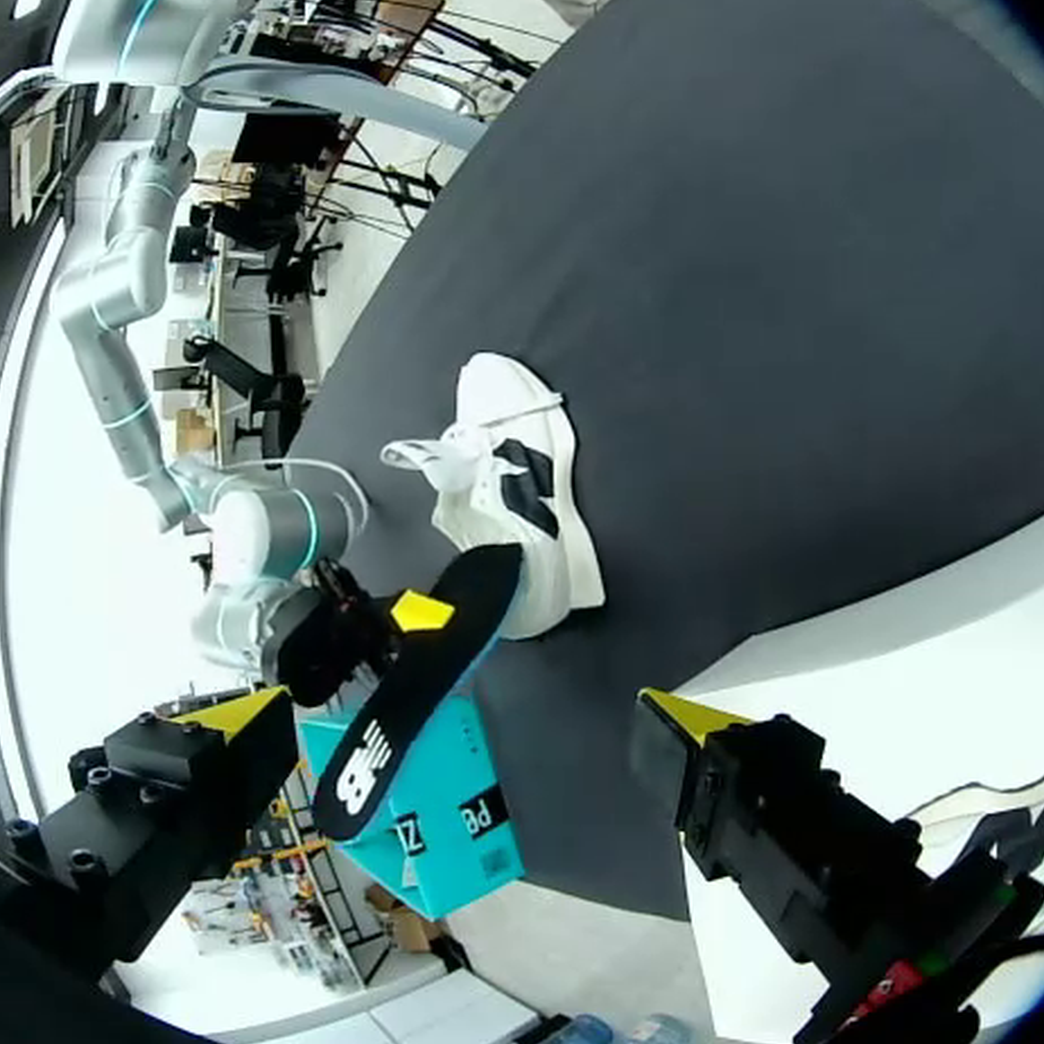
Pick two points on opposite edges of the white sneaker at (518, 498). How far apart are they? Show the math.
Actual span: about 24.0 cm
Opposite edges: (456, 406), (592, 606)
Span in pixels = sqrt((592 - 456)^2 + (606 - 406)^2) = 242 px
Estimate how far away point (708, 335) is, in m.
0.320
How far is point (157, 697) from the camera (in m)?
2.535
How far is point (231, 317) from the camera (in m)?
3.789
